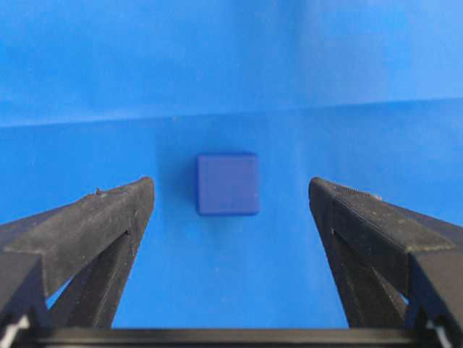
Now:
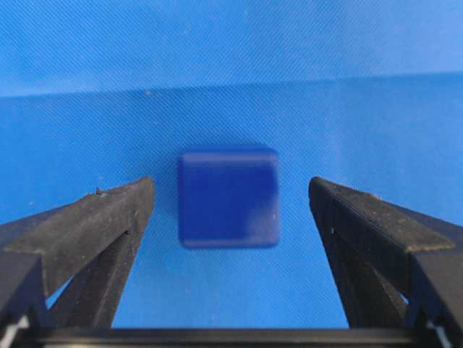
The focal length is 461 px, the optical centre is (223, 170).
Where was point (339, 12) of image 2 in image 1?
[299, 64]
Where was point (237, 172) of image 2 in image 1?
[232, 168]
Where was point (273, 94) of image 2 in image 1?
[257, 118]
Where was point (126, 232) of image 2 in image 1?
on the gripper
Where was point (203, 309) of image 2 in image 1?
[211, 263]
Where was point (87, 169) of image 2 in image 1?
[134, 168]
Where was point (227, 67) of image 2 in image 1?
[226, 101]
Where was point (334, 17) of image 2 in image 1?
[296, 67]
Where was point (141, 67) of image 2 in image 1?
[169, 101]
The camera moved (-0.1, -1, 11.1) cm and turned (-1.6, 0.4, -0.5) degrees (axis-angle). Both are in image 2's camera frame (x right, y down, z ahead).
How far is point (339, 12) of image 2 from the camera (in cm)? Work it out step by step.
Match in image 1: (299, 64)
Lens distortion: small
Without the rotation = (299, 64) rotated by (1.6, -0.4, 0.5) degrees = (297, 51)
Parallax in x = 297 - 339 = -42 px
Pixels from centre = 297 - 223 = 74 px
Depth = (focal length * move right - pixels from centre * move ahead) / parallax = (461 * (-0.1) - 74 * 11.1) / (-42) = (-46.1 - 821.4) / (-42) = -867.5 / (-42) = 20.7 cm
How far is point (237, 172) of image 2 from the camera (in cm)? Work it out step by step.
Match in image 1: (232, 168)
Lens distortion: small
Without the rotation = (232, 168) rotated by (1.6, -0.4, 0.5) degrees = (229, 155)
Parallax in y = 155 - 172 = -17 px
Pixels from centre = 155 - 170 = -15 px
Depth = (focal length * move down - pixels from centre * move ahead) / parallax = (461 * (-1) - (-15) * 11.1) / (-17) = (-461 - (-166.5)) / (-17) = -294.5 / (-17) = 17.3 cm
